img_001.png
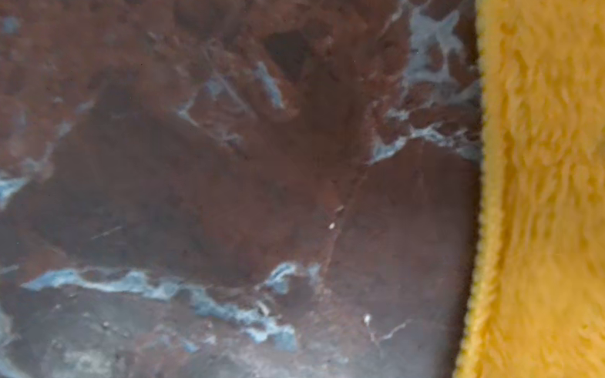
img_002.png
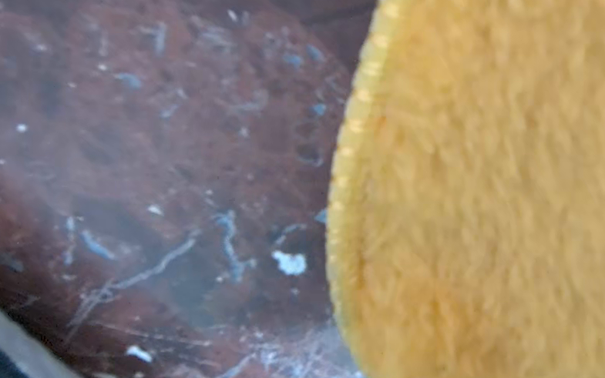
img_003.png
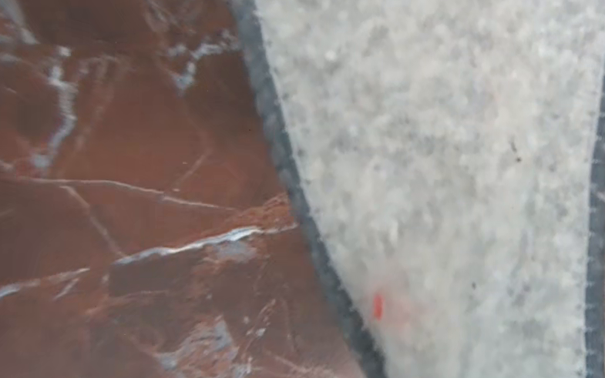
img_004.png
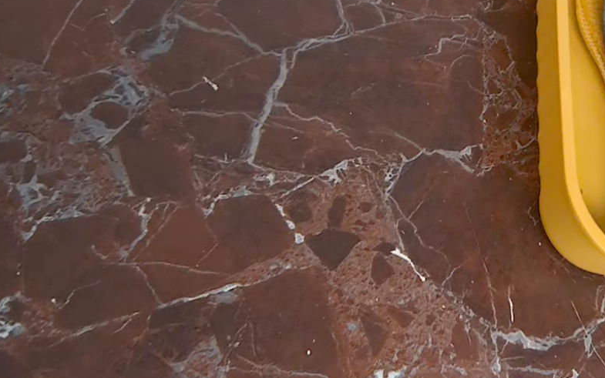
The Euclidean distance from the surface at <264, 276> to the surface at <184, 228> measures 53 mm.
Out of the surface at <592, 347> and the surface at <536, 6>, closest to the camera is the surface at <592, 347>.
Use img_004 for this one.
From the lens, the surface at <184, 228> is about 330 mm away.
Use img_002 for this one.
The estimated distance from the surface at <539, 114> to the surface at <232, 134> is 54 mm.
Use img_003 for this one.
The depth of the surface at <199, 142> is 162 mm.
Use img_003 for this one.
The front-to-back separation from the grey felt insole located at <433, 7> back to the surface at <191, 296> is 77 mm.
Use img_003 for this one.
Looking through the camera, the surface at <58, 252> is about 178 mm away.
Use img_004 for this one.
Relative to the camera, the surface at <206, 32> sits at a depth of 370 mm.
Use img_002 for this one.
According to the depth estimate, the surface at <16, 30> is 103 mm from the camera.
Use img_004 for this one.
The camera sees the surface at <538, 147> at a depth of 354 mm.
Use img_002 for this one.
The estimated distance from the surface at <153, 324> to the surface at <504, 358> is 73 mm.
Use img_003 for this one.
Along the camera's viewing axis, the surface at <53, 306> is 182 mm out.
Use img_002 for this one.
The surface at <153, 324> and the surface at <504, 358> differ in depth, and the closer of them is the surface at <504, 358>.
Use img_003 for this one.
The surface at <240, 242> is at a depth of 166 mm.
